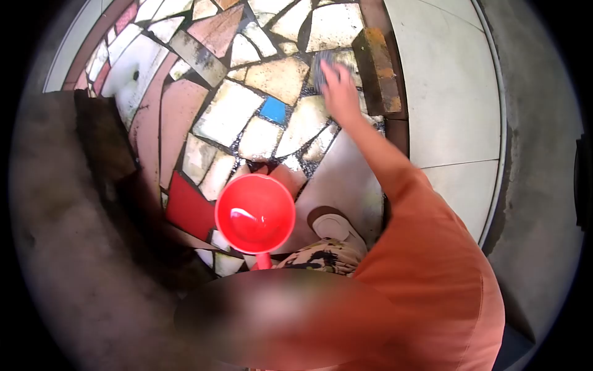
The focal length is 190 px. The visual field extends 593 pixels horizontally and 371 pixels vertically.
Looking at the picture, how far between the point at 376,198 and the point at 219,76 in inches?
24.13

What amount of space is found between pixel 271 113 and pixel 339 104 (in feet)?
0.69

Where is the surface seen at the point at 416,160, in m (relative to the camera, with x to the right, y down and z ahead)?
(0.287, -0.057, 0.399)

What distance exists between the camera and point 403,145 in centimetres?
42.0

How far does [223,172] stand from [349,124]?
1.269 ft

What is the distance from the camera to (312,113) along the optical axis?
1.641 ft

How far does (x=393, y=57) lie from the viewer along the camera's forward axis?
346 millimetres

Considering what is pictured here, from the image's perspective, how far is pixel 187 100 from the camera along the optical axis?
0.47 m

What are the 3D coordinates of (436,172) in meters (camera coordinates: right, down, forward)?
(0.364, -0.030, 0.408)

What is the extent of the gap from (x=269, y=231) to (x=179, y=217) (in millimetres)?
376

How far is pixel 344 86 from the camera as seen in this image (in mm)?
352

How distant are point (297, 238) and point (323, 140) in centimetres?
32.2

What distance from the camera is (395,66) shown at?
354mm

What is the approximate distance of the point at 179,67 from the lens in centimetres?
43.9

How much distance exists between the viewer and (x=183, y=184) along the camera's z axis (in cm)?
55.8

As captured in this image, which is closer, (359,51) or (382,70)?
(382,70)

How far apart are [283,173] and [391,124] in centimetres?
34.0

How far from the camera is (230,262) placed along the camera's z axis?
648mm

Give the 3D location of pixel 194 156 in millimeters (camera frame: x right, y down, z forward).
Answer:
(-328, -85, 531)
